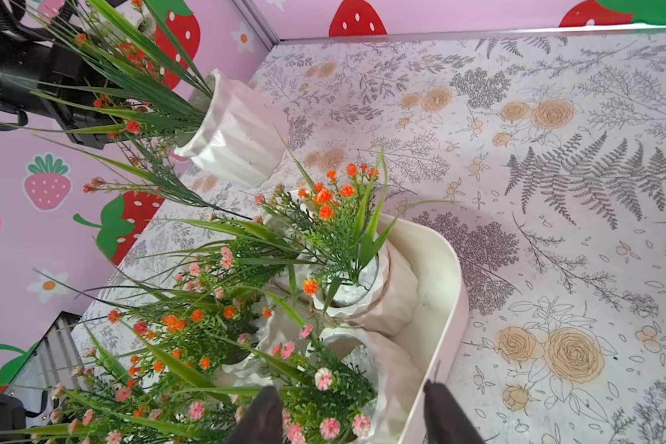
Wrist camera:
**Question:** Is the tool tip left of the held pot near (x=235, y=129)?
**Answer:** Nope.

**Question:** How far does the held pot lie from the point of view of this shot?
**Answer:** About 28.7 cm.

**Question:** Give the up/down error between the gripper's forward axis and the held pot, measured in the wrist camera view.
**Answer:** Up 2.1 cm.

